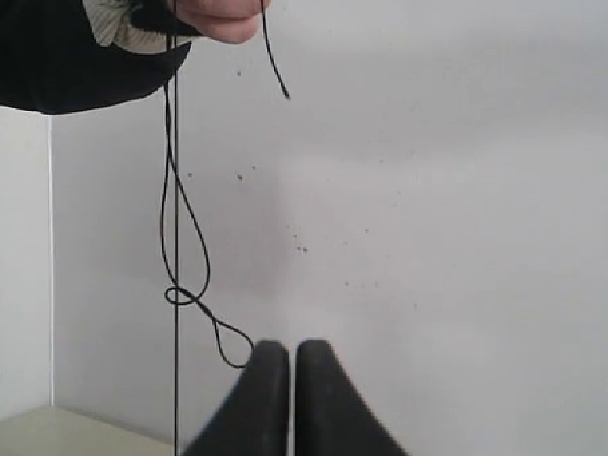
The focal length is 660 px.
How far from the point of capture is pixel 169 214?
3.134 ft

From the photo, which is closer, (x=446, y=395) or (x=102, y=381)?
(x=446, y=395)

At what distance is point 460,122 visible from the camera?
0.72 meters

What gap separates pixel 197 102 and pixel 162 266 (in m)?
0.25

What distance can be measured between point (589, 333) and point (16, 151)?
840 millimetres

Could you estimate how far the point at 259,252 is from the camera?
2.875 feet

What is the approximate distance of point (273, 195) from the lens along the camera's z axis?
0.86 metres

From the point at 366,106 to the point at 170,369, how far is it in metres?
0.49

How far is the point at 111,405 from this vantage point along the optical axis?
41.40 inches

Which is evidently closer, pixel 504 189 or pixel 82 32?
pixel 82 32

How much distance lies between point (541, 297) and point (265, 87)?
42.2 centimetres

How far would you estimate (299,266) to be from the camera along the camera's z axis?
847 mm

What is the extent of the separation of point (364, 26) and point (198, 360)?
20.21 inches

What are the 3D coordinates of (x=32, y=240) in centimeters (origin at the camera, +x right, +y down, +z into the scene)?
(-43.3, 1.9, 105.6)

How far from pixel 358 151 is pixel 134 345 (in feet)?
1.58

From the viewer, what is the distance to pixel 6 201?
1013 mm

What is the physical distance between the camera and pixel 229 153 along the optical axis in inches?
34.91

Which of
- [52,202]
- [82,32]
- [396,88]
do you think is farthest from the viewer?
[52,202]

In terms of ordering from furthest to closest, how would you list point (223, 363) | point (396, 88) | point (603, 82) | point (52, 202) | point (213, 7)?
point (52, 202)
point (223, 363)
point (396, 88)
point (603, 82)
point (213, 7)

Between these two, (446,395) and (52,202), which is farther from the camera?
(52,202)

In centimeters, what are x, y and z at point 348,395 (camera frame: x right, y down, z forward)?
(0.6, 2.4, 9.4)

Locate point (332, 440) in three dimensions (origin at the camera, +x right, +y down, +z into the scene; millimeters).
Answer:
(4, 27, 83)

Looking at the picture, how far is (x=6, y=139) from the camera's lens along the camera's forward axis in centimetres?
100.3
